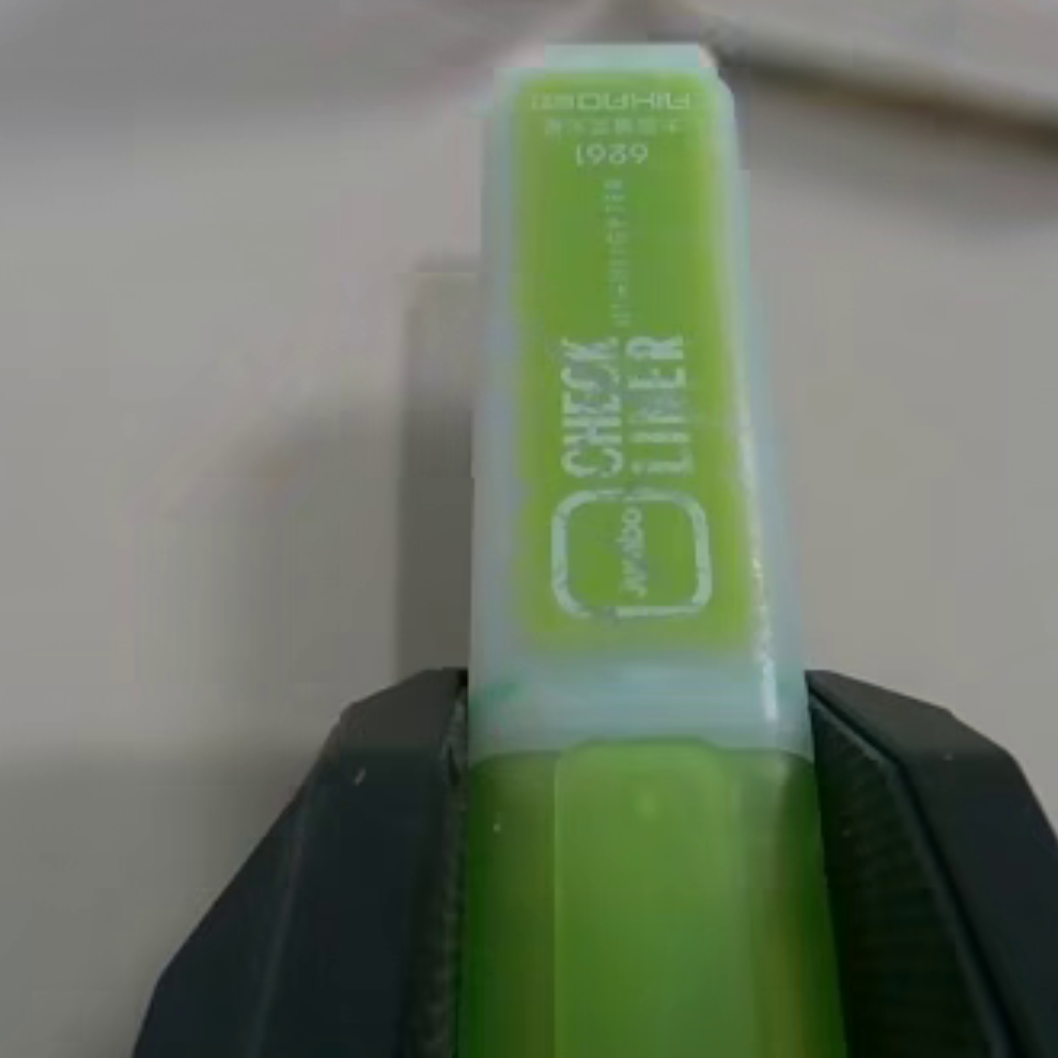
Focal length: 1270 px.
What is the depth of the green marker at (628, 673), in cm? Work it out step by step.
Actual size ≈ 2.4 cm
Opposite edges: (472, 673), (803, 673)
Size in the image = 803 - 472 = 331 px
Depth = focal length × actual size / size in the image = 1270 × 2.4 / 331 = 9.2 cm
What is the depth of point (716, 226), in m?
0.115
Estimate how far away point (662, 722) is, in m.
0.088
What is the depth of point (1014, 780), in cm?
7.6
